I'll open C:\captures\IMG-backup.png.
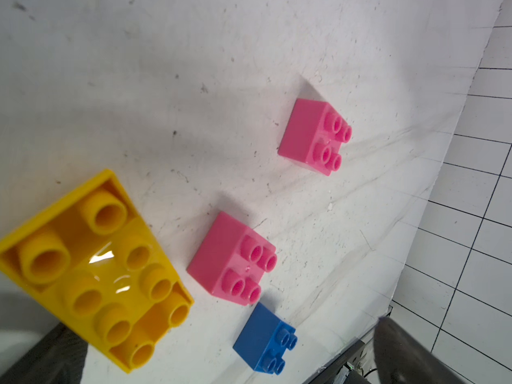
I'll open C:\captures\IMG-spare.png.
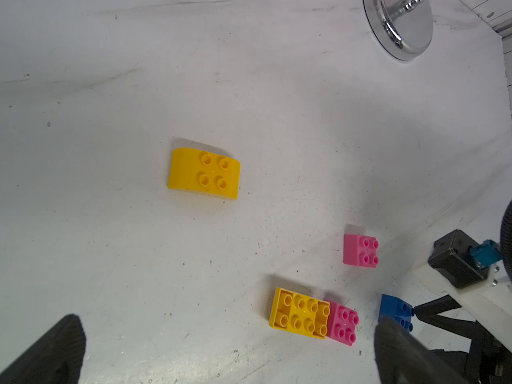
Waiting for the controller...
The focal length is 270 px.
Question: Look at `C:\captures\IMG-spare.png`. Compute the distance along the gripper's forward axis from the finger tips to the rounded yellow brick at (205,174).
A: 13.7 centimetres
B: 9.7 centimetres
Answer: A: 13.7 centimetres

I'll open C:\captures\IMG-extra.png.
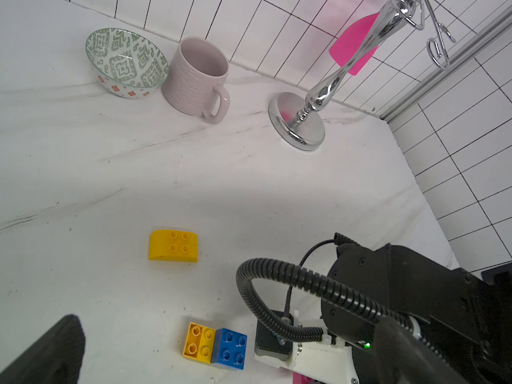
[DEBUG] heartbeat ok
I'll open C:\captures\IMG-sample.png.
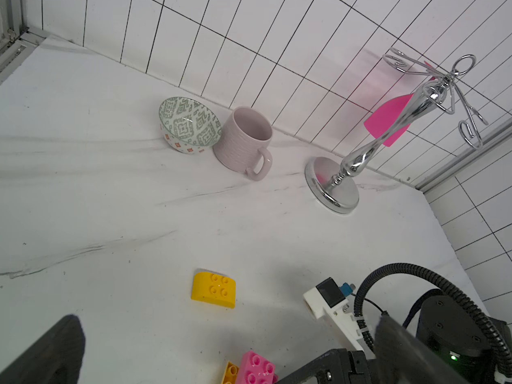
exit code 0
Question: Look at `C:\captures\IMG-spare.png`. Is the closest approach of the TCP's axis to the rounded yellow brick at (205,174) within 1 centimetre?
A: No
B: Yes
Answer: A: No

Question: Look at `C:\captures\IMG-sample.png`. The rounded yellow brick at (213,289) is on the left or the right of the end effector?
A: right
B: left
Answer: B: left

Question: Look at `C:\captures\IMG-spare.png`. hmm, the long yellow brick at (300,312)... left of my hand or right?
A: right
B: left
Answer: A: right

